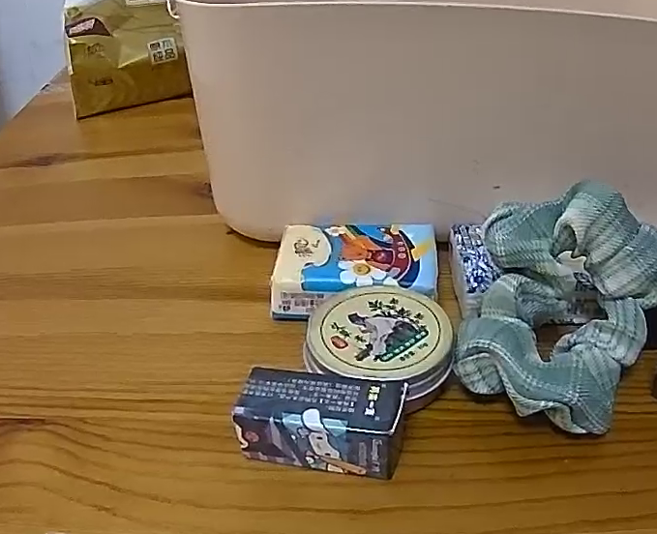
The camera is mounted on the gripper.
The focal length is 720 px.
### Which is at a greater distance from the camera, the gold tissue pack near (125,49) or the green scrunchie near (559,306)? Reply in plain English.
Between the gold tissue pack near (125,49) and the green scrunchie near (559,306), the one lying at greater depth is the gold tissue pack.

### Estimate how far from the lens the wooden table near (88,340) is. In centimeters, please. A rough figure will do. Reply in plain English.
Relative to the camera, the wooden table near (88,340) sits at a depth of 29 centimeters.

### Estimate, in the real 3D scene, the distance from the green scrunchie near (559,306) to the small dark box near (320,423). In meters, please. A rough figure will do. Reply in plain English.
Going straight from the green scrunchie near (559,306) to the small dark box near (320,423) covers 0.10 meters.

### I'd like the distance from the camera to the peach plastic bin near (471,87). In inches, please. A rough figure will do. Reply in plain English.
Along the camera's viewing axis, the peach plastic bin near (471,87) is 11 inches out.

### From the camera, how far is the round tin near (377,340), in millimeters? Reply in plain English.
The range from the camera to the round tin near (377,340) is 247 millimeters.

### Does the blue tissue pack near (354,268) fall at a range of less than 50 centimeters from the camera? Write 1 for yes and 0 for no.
1

